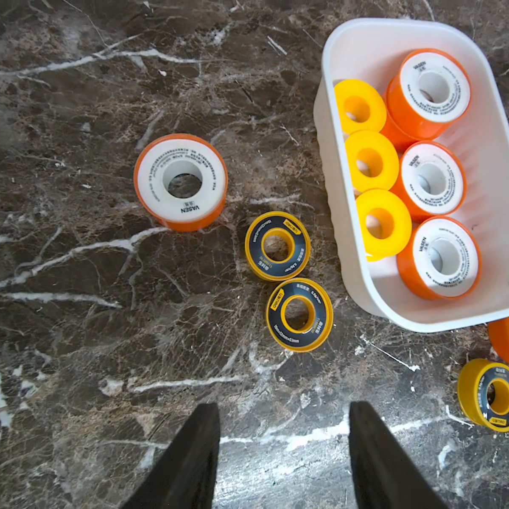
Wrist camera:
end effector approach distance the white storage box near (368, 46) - 251 mm
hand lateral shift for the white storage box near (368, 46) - Right: 79 mm
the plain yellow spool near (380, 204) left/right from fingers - Right: 87 mm
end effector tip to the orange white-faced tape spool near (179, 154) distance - 204 mm
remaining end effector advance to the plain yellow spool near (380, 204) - 182 mm
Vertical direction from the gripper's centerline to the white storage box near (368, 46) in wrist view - Up
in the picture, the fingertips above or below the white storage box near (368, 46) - Below
